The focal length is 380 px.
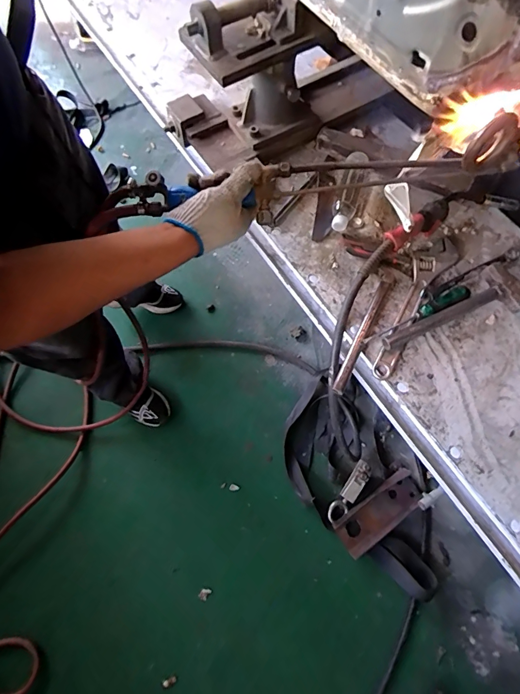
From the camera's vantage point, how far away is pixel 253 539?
3.765ft

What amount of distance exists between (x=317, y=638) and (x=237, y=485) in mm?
473

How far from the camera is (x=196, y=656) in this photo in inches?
40.94

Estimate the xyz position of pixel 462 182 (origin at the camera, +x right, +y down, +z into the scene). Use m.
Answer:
(0.472, -0.384, 0.896)

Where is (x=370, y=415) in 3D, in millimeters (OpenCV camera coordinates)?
(359, 222, 1248)

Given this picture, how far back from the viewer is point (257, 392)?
1.294m

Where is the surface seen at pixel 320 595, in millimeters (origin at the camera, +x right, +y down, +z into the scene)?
(175, 718, 1110)

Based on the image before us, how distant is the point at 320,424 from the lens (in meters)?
1.238

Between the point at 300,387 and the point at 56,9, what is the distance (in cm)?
228.6

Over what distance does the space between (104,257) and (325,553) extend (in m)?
1.042

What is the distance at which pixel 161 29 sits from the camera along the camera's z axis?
1156 millimetres

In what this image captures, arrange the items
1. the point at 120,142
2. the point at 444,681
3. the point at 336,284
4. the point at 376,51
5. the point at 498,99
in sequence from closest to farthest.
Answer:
the point at 498,99
the point at 376,51
the point at 336,284
the point at 444,681
the point at 120,142

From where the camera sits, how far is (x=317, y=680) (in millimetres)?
1045

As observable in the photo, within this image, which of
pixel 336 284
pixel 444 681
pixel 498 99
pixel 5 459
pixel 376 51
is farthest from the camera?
pixel 5 459

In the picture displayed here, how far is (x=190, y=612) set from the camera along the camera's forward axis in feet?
3.753

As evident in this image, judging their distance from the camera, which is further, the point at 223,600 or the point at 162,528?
the point at 162,528

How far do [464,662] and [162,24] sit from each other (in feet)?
6.578

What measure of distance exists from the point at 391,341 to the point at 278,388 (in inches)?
23.71

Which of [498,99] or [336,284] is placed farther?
[336,284]

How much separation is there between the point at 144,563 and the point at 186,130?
1.296m

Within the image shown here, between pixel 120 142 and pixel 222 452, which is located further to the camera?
pixel 120 142

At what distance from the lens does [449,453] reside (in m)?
0.701

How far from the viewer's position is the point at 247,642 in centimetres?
105.9
